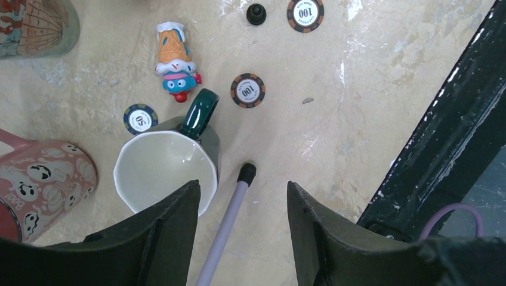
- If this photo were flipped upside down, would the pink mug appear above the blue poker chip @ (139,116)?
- Yes.
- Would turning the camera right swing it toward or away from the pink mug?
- Away from.
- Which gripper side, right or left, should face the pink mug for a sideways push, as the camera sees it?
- Left.
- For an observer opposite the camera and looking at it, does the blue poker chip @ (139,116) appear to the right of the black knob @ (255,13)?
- Yes.
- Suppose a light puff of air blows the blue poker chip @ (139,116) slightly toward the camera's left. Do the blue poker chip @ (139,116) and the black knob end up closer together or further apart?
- Further apart.
